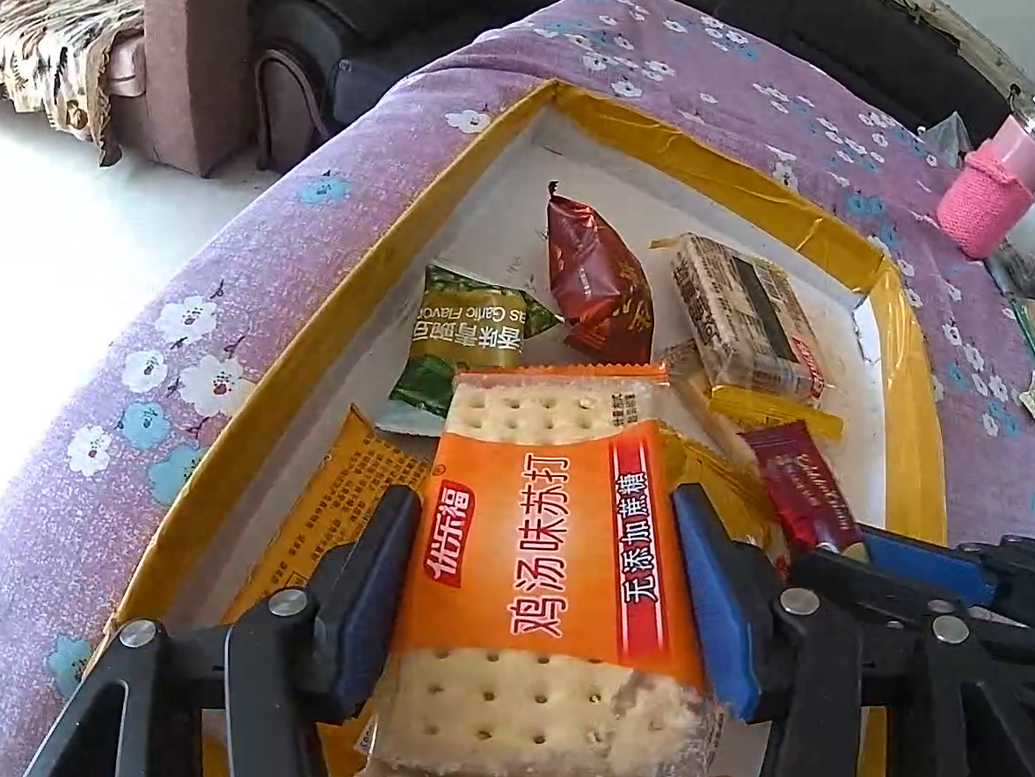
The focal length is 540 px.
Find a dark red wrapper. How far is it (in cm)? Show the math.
Pixel: (596, 276)
Edge pixels: (550, 275), (642, 270)
Size in the image = √((642 − 550)² + (275 − 270)²) = 92 px
Real size ≈ 3.4 cm
Depth = focal length × real size / size in the image = 540 × 3.4 / 92 = 20.0 cm
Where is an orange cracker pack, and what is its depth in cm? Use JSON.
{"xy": [543, 689], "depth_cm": 8.6}
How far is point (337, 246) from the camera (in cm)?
20.1
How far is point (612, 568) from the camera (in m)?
0.103
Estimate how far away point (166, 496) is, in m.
0.130
